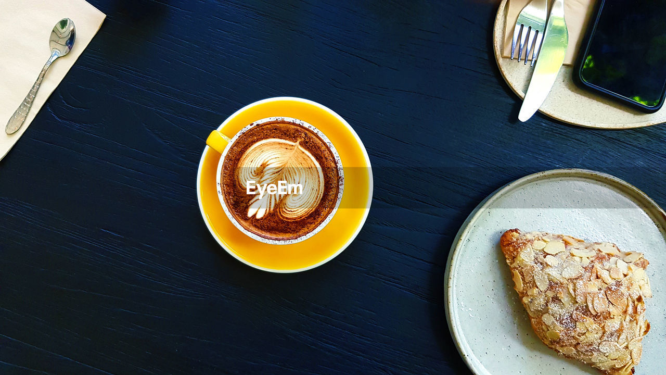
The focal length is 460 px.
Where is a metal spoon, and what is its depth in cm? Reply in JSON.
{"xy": [56, 51], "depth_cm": 41.2}
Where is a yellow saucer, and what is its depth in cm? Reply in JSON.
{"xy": [340, 219], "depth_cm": 39.0}
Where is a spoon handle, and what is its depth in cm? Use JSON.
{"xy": [26, 102], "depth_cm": 41.3}
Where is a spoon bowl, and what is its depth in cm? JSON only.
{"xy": [62, 37], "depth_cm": 41.1}
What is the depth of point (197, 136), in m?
0.420
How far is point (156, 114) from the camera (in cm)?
42.2
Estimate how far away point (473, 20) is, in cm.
41.9
